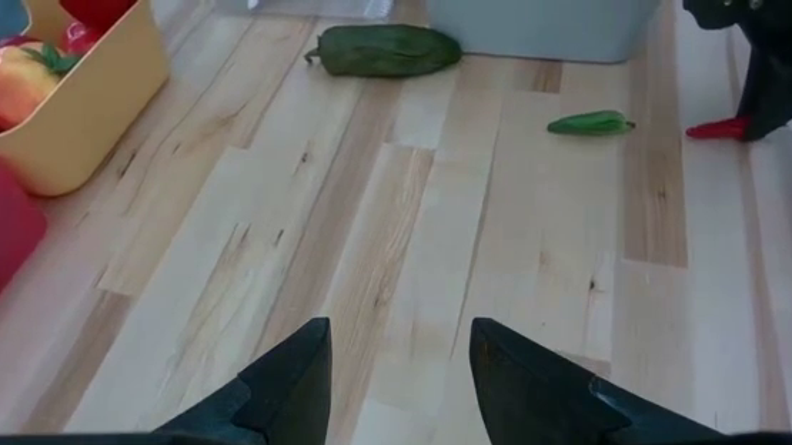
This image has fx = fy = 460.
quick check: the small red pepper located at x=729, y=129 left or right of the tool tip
Right, judging by the image.
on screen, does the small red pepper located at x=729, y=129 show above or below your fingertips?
In the frame, the small red pepper located at x=729, y=129 is above the fingertips.
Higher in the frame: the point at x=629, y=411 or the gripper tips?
In the frame, the gripper tips appear higher than the point at x=629, y=411.
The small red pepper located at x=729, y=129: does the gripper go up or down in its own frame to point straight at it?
The gripper should go up.
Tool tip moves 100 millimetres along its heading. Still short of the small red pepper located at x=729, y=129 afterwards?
yes
